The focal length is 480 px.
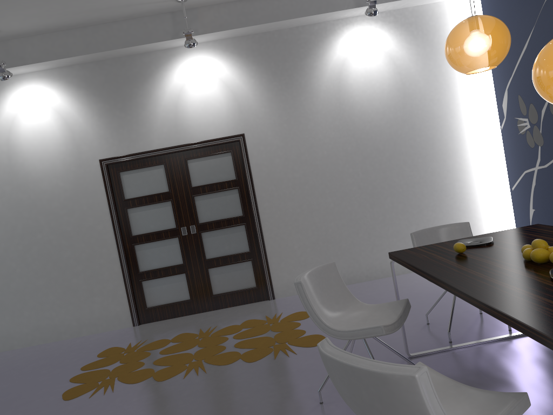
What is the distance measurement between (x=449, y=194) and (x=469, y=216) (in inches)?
14.7

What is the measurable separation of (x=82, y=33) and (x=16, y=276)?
2960mm

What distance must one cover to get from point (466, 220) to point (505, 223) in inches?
19.6

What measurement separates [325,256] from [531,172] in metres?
2.47

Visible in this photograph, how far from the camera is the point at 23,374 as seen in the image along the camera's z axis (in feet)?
15.6

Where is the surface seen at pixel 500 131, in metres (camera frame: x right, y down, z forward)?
(2.77, -0.94, 5.92)

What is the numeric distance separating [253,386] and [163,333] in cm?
213

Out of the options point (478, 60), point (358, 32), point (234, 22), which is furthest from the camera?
point (358, 32)

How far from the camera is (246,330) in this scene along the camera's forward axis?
4821mm

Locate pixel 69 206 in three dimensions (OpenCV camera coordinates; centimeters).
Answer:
(-247, -1, 573)

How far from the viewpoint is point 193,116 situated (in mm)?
5744

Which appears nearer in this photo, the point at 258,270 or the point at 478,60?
the point at 478,60

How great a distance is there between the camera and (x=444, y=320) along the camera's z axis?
410cm

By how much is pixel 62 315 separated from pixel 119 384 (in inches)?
86.5

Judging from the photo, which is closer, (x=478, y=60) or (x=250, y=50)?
(x=478, y=60)

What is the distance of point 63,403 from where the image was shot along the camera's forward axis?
150 inches

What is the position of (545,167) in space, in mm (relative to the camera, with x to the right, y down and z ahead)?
(2747, -406, 4896)

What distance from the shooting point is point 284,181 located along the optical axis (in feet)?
19.1

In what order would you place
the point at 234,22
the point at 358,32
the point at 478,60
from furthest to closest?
the point at 358,32 → the point at 234,22 → the point at 478,60

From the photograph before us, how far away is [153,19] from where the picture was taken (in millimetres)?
5374

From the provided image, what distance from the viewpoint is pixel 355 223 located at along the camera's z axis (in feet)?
19.3

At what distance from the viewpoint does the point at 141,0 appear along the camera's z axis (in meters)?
4.93

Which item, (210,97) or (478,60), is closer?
(478,60)
